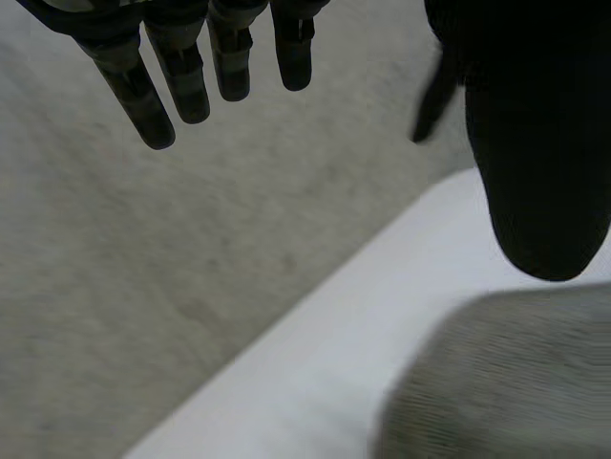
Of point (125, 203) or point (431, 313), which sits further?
point (125, 203)

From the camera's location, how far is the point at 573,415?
21.4 centimetres

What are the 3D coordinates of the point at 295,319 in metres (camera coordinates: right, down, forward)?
(-0.018, 0.143, 0.616)

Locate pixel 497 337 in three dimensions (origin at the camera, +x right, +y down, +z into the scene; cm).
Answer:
(15.3, 8.4, 29.8)

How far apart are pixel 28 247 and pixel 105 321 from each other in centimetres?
14.5

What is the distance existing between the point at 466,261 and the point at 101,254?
50.4 centimetres

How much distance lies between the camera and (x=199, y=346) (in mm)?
598

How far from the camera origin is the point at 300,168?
2.356ft

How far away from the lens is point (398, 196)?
0.822 m

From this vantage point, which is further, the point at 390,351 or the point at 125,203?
the point at 125,203

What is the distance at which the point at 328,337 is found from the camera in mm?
482

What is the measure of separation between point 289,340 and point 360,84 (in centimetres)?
56.3

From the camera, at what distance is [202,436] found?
0.443 meters

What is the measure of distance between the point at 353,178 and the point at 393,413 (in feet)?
1.777

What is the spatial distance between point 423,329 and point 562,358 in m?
0.136

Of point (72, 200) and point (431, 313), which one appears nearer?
point (431, 313)

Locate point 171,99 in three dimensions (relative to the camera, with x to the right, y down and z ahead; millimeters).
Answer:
(-224, -220, 618)

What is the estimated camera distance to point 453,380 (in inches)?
11.35

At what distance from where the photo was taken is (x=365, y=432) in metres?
0.295

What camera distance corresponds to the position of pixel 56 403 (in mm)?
505

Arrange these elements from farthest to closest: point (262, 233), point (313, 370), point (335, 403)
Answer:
point (262, 233)
point (313, 370)
point (335, 403)

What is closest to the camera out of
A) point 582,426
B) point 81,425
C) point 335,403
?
point 582,426

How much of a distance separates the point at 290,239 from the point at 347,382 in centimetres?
35.7
